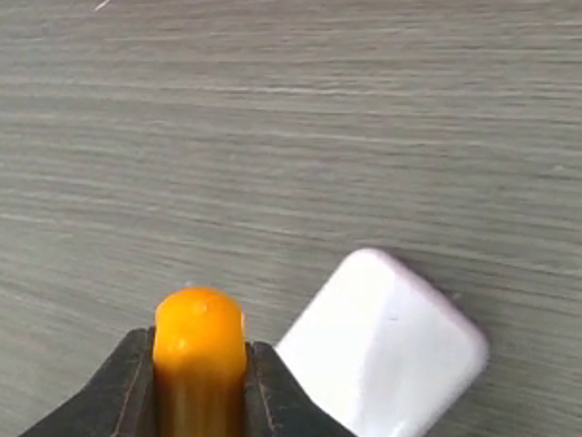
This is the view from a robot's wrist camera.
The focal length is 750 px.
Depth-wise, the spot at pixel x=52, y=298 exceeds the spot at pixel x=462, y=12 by 6.7cm.
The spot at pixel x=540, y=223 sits 23.6cm from the camera.
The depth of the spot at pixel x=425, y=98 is 26.2cm.
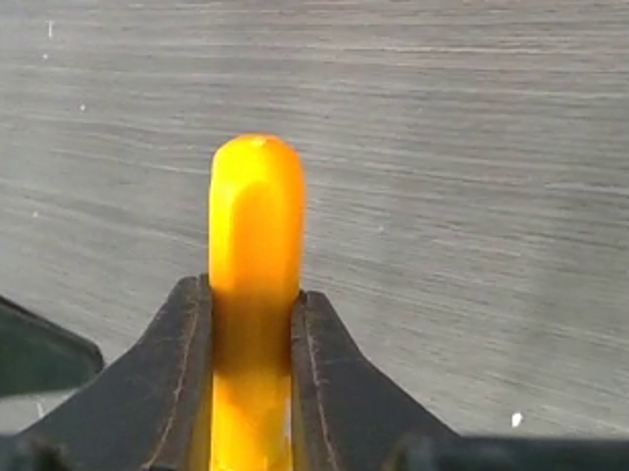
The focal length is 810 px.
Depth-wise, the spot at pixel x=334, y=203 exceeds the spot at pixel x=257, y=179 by 23.9cm.
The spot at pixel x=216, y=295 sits 13.6cm from the camera.
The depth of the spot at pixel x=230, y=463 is 15.5cm.
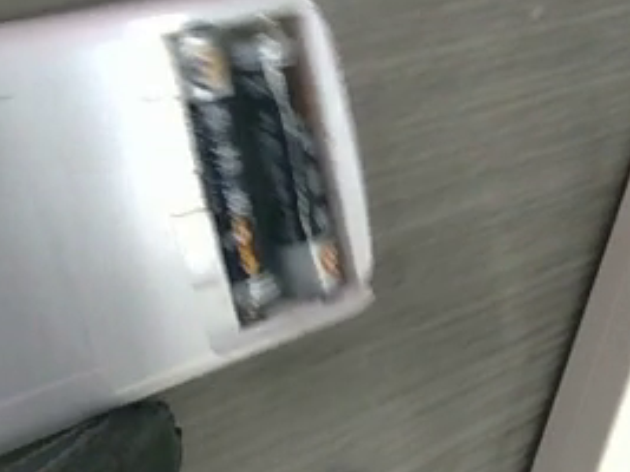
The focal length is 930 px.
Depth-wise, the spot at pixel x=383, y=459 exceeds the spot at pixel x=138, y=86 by 4.8cm.
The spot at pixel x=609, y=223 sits 20.1cm from the camera.
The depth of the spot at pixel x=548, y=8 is 18.4cm.
